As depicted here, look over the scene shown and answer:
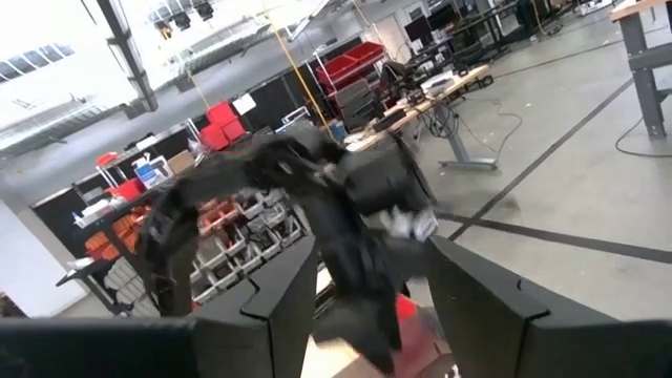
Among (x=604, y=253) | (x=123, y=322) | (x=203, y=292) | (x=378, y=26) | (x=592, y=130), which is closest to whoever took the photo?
(x=123, y=322)

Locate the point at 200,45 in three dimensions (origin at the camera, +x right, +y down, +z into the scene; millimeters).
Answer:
(-1778, -1878, 4340)

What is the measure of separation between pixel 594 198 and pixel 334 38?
163.06 inches

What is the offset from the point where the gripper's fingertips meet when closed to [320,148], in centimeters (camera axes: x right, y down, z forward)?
(-2.8, -6.2, 24.0)

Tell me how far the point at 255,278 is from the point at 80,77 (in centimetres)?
465.5

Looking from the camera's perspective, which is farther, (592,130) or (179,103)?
(179,103)

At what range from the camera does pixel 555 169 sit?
7.551ft

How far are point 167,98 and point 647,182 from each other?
16.089 feet

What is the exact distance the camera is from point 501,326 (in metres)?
0.065

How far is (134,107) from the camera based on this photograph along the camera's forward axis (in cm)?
439.6

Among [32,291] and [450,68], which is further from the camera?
[32,291]

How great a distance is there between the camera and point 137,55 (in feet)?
10.312

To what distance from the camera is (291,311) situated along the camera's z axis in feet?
0.235

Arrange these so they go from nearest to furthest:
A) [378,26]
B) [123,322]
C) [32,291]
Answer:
1. [123,322]
2. [32,291]
3. [378,26]

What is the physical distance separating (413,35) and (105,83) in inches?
161.44

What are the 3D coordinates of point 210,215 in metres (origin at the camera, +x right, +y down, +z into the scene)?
(-0.822, 0.157, 2.181)

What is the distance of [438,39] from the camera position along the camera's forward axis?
505.5 cm

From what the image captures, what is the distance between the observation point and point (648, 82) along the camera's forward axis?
1.900m

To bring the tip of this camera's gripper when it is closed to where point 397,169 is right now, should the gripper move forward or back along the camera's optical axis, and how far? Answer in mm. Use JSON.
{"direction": "forward", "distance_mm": 202}

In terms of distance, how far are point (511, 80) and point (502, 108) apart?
111.6 centimetres

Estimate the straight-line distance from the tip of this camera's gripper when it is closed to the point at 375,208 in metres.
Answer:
0.218

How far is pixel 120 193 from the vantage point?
6.838ft

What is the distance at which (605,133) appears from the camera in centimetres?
235.8

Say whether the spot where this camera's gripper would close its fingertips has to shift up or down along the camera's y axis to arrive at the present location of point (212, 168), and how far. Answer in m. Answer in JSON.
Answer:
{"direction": "up", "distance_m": 0.044}

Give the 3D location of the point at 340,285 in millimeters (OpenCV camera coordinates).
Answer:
(3, 94, 341)

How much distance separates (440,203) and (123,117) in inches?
160.76

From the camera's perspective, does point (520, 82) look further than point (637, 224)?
Yes
